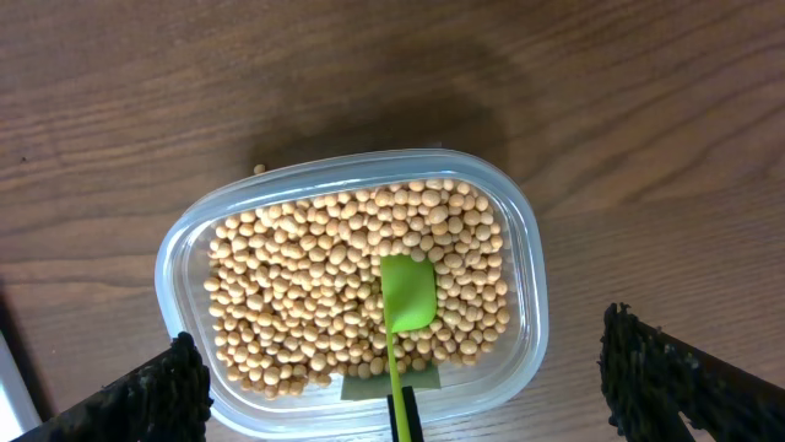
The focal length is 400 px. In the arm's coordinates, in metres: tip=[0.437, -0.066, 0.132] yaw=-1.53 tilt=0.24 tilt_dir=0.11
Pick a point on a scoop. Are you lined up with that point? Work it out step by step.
Scoop: pixel (407, 275)
Spot straight below the gripper: (393, 264)
Gap right in the picture: about 0.006 m
Gap up in the picture: about -0.005 m
Picture right, in the arm's axes = (cos(yaw), sin(yaw)) = (cos(-1.53), sin(-1.53)) = (0.041, -0.999)
Picture up, in the arm's axes = (-sin(yaw), cos(yaw)) = (0.999, 0.041)
Move = gap right * picture right + gap up * picture up = 0.006 * (0.041, -0.999) + (-0.005) * (0.999, 0.041) = (-0.005, -0.006) m
Target = tip + move = (0.437, -0.066) + (-0.005, -0.006) = (0.432, -0.072) m
Distance to move = sqrt((-0.005)^2 + (-0.006)^2) = 0.008 m
Lined up (within 0.02 m)? 0.008 < 0.02, so yes
